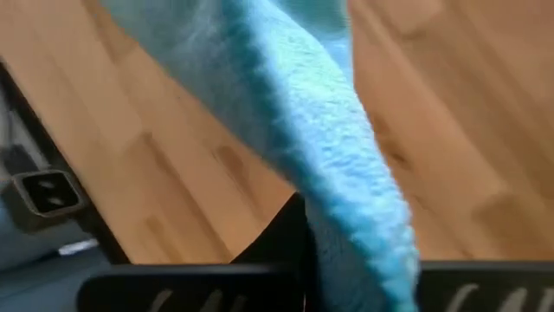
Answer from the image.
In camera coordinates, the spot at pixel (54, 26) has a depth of 0.283 metres.
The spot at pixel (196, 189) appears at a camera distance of 0.262 metres.
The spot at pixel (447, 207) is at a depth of 0.223 metres.
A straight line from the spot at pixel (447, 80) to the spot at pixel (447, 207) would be 0.101 metres long.
